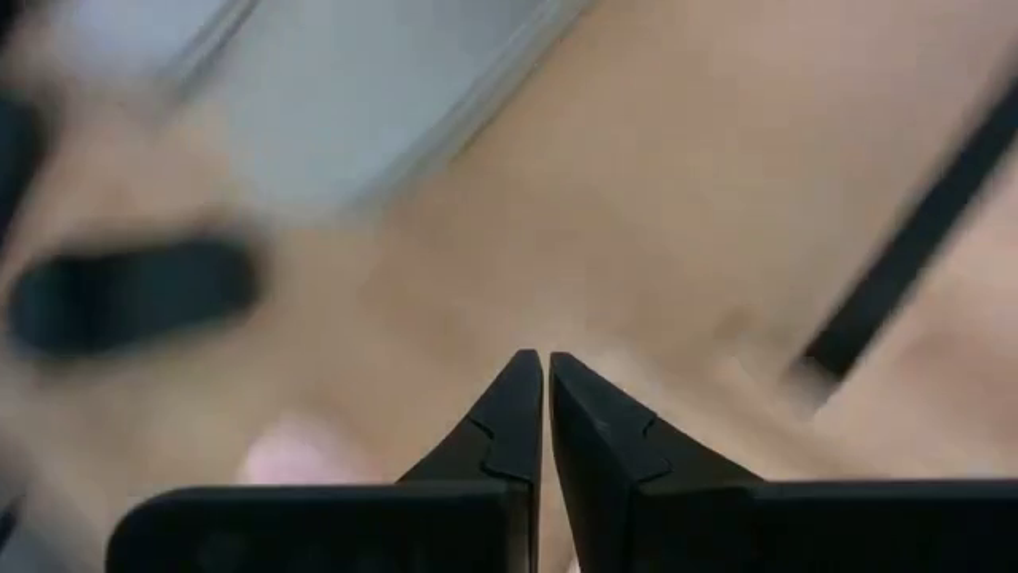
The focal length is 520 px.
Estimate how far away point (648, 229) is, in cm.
30.6
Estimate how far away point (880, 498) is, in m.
0.035
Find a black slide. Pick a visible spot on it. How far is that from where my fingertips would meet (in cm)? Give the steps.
Where the fingertips would meet: pixel (556, 374), depth ≈ 10.9 cm
Black slide: pixel (97, 301), depth ≈ 36.9 cm
Forward = object depth - fingertip depth = 36.9 - 10.9 = 26.0 cm
Right of the fingertips ≈ -30.6 cm
Down from the fingertips ≈ -0.8 cm
Total distance = sqrt(forward^2 + right^2 + down^2) = sqrt(26.0^2 + (-30.6)^2 + (-0.8)^2) = 40.2 cm
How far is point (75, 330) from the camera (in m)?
0.352
